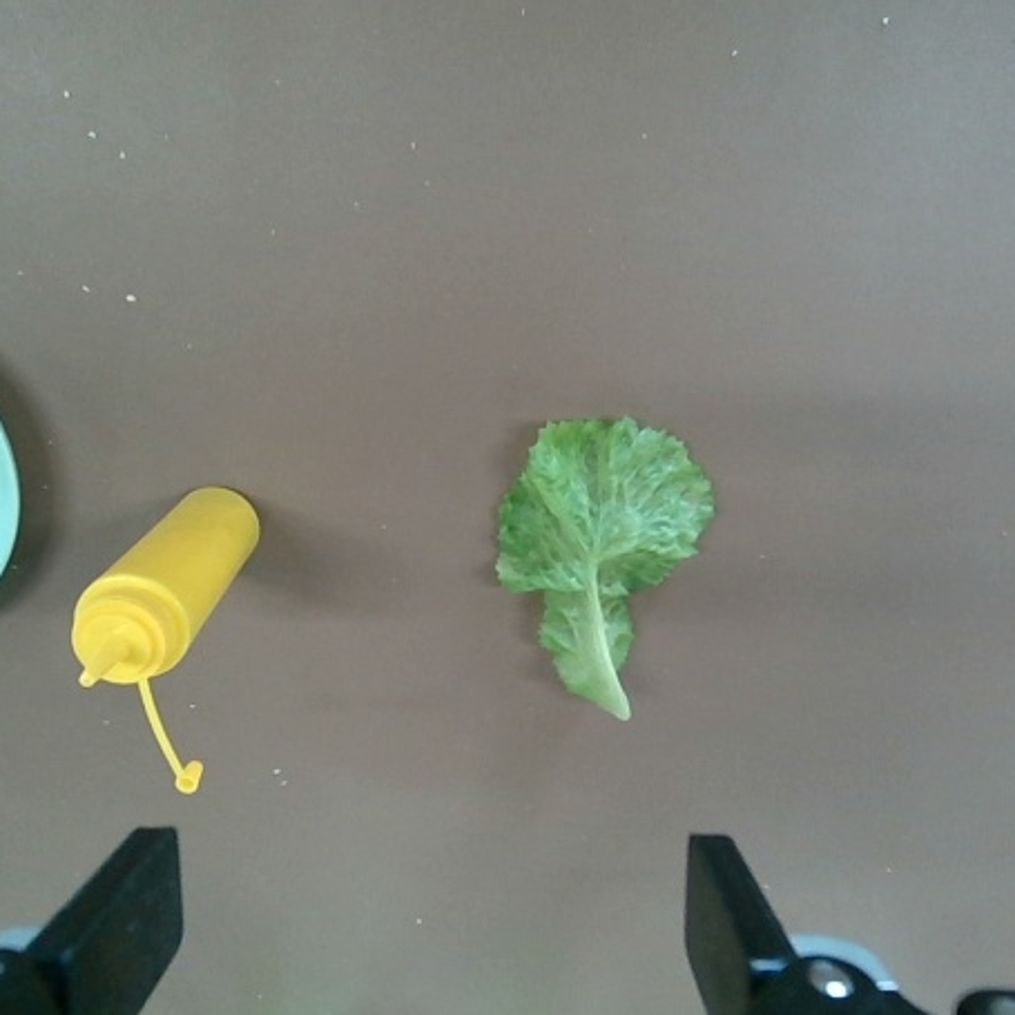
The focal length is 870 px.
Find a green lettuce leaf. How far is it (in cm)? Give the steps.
Pixel: (610, 503)
Edge pixels: (549, 647), (641, 427)
Size in the image = sqrt((641 - 549)^2 + (647 - 427)^2) = 238 px
Physical size: about 13.5 cm
Distance = focal length * physical size / size in the image = 870 * 13.5 / 238 = 49.3 cm
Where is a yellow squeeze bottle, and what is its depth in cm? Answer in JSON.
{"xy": [139, 619], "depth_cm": 33.9}
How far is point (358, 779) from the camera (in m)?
0.552
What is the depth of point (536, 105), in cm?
41.6
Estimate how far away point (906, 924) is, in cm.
61.2
